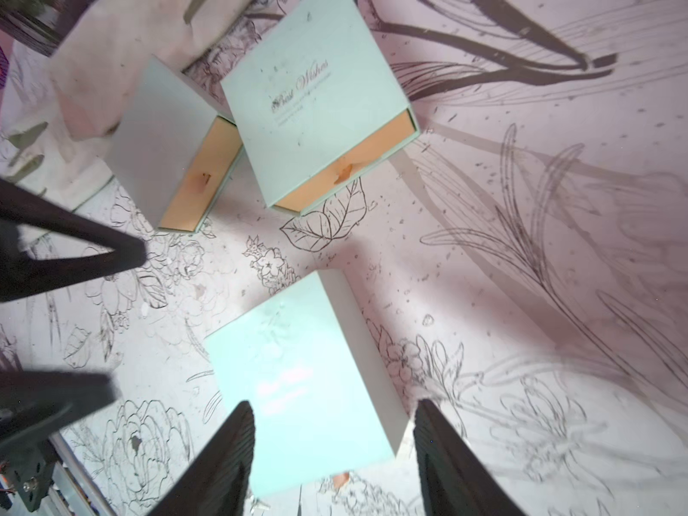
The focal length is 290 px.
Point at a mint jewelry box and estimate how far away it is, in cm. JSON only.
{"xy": [175, 142], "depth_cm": 20.3}
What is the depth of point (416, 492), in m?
0.165
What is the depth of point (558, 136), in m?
0.142
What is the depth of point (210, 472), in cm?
6.6
